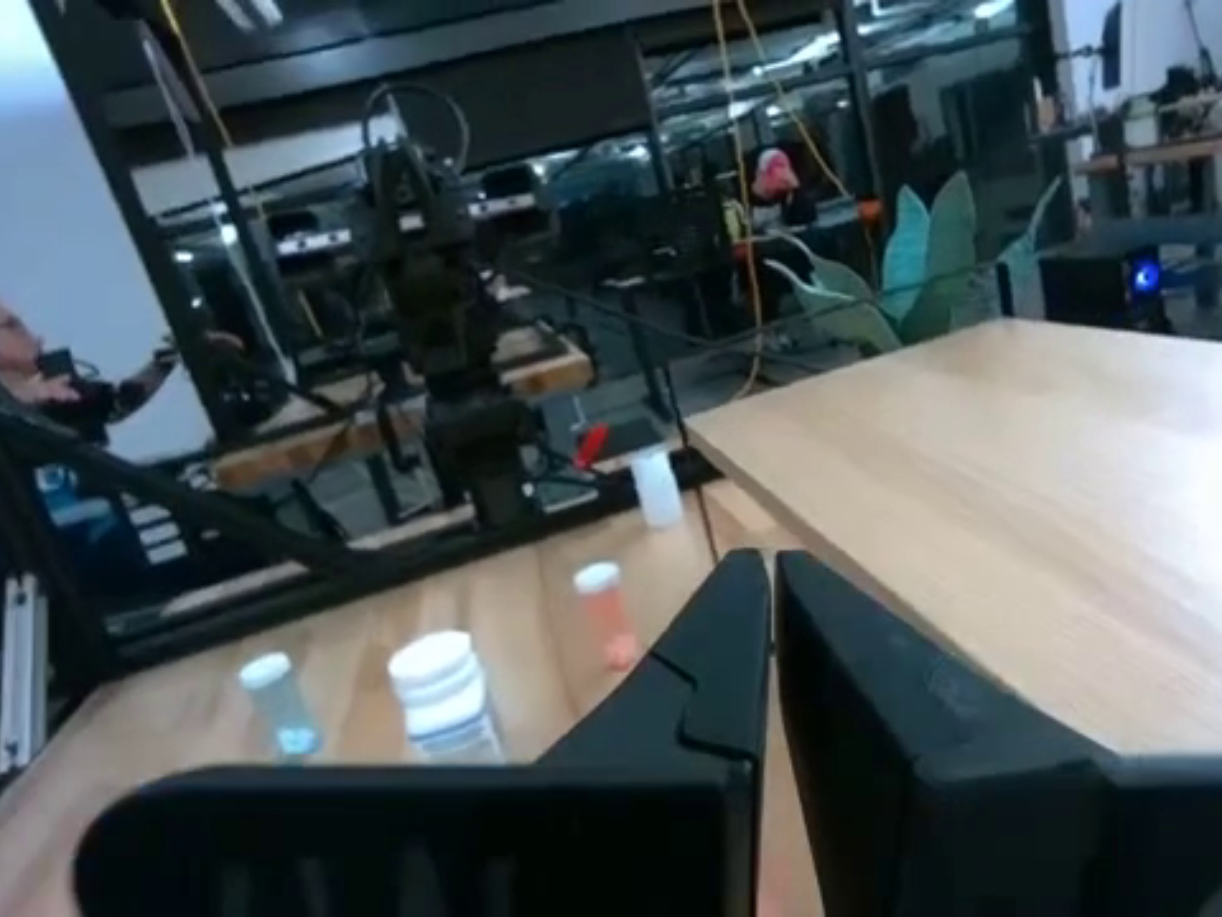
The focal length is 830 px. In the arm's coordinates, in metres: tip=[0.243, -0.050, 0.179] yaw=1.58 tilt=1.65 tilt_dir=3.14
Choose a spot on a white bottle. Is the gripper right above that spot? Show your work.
White bottle: at (436, 673)
Spot straight below the gripper: below the image
Gap right in the image ≈ -0.167 m
Gap up in the image ≈ 0.242 m
Image right, in the arm's axes = (cos(yaw), sin(yaw)) = (cos(1.58), sin(1.58)) = (-0.009, 1.000)
Image up, in the arm's axes = (-sin(yaw), cos(yaw)) = (-1.000, -0.009)
Move = gap right · image right + gap up · image up = -0.167 · (-0.009, 1.000) + 0.242 · (-1.000, -0.009) = (-0.240, -0.169) m
Goal = tip + move = (0.243, -0.050) + (-0.240, -0.169) = (0.003, -0.219) m
Distance to move = √((-0.240)² + (-0.169)²) = 0.294 m
Lined up (within 0.02 m)? 0.294 ≥ 0.02, so no
